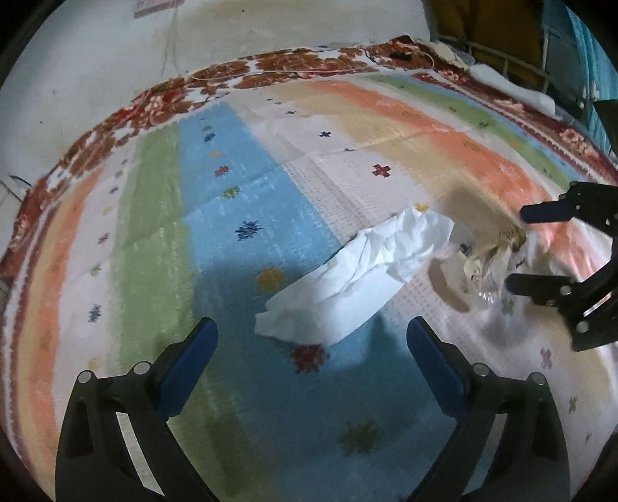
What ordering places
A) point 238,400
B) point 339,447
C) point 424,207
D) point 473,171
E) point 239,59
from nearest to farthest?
point 339,447, point 238,400, point 424,207, point 473,171, point 239,59

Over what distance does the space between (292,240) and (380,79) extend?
0.619 m

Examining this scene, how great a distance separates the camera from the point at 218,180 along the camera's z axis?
248 millimetres

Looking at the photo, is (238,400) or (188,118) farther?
(188,118)

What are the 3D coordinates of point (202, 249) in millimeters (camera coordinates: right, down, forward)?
(-96, -5, 190)

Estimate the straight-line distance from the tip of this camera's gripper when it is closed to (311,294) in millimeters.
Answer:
16

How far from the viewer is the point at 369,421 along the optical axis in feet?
0.344

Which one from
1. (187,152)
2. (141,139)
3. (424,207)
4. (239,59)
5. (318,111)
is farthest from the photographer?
(239,59)

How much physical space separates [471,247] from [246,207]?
0.203 metres

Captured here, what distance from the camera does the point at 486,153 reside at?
261 millimetres

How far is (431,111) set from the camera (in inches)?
14.06

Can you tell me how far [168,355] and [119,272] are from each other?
182mm

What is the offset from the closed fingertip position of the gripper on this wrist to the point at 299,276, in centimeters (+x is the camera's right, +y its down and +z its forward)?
(-0.9, -2.0, 3.5)

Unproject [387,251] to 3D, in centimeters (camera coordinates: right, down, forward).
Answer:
(5.0, -0.2, 15.2)

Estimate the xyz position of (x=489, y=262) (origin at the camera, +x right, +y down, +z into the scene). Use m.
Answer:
(0.113, 0.005, 0.121)

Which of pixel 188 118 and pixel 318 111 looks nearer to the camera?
pixel 318 111

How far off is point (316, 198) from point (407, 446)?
0.667 feet

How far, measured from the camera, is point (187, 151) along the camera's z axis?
311mm

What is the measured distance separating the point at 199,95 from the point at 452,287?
0.744 m

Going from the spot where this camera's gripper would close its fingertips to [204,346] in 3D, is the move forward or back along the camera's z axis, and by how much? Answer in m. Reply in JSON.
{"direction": "back", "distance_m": 0.037}

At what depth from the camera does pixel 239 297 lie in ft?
0.526

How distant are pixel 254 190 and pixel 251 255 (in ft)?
0.265

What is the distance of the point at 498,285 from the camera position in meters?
0.114

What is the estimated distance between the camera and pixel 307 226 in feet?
0.631

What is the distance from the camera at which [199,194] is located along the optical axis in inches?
9.33

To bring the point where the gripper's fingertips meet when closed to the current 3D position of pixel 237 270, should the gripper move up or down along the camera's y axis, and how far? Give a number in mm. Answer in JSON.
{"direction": "up", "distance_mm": 23}

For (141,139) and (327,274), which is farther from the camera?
(141,139)
